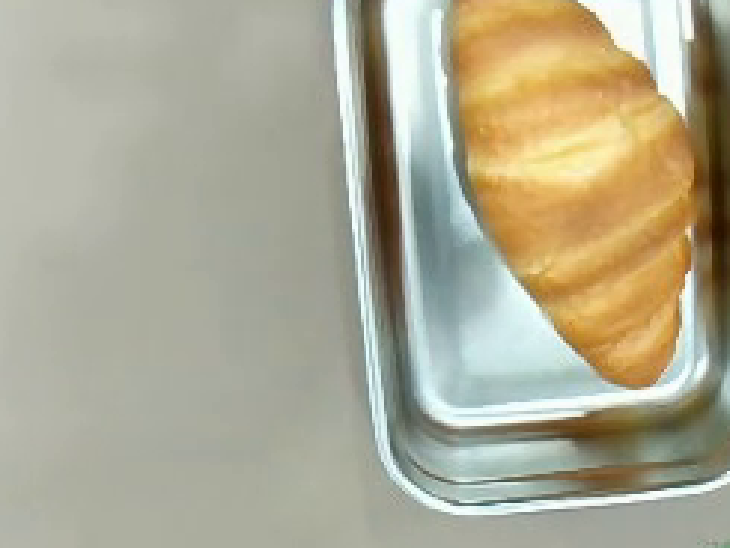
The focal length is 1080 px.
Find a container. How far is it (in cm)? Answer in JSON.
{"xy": [493, 418], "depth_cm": 38.4}
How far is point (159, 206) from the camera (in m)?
0.37
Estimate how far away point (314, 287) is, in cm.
37.6
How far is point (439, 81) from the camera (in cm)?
35.7
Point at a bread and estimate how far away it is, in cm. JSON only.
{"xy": [579, 153], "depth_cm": 31.3}
